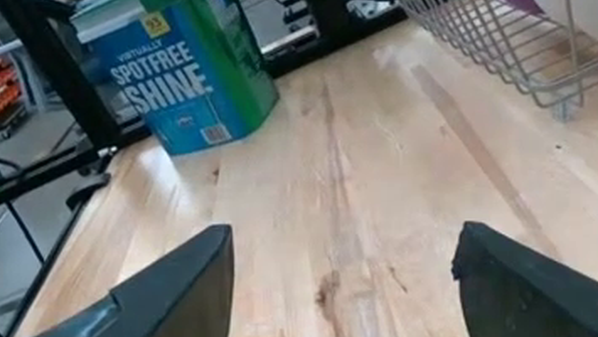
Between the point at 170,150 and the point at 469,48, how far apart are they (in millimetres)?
354

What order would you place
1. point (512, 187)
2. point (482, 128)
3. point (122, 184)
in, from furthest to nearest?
1. point (122, 184)
2. point (482, 128)
3. point (512, 187)

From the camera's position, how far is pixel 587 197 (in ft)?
1.02

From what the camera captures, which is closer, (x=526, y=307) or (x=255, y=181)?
(x=526, y=307)

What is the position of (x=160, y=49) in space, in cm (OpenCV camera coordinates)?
(-14.5, -12.5, 57.1)

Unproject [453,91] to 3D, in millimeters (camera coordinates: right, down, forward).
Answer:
(139, -69, 486)

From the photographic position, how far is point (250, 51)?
2.069 feet

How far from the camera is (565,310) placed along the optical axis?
0.231 ft

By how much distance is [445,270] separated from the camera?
31.2 centimetres

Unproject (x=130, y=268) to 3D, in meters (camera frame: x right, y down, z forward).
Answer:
(-0.147, 0.088, 0.478)

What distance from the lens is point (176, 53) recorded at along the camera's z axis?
57.1 centimetres

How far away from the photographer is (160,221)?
532 millimetres

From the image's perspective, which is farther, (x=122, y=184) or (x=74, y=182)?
(x=74, y=182)

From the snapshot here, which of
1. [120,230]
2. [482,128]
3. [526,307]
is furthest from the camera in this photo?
[120,230]

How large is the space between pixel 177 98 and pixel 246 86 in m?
0.08

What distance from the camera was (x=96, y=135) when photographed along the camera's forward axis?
785 mm

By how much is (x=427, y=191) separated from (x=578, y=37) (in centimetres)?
21.4

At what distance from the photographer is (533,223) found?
1.028 feet

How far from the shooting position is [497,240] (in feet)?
0.31

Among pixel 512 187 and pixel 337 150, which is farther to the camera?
pixel 337 150

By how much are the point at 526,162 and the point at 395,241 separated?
0.337 feet

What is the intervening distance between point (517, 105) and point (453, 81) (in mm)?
91

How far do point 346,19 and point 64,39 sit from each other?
37.1cm
